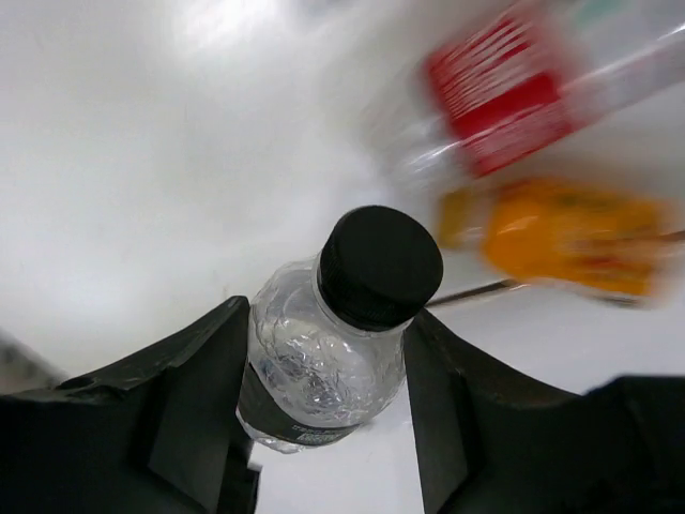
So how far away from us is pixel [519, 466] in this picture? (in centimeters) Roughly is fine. It's about 6 cm away.
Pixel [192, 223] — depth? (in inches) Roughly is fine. Approximately 12 in.
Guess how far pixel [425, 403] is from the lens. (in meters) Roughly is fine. I'd say 0.10 m.
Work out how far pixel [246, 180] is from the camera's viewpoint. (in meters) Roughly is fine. 0.28 m from the camera.
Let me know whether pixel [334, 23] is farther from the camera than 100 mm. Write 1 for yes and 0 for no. 1
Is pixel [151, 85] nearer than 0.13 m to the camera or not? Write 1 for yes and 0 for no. 0
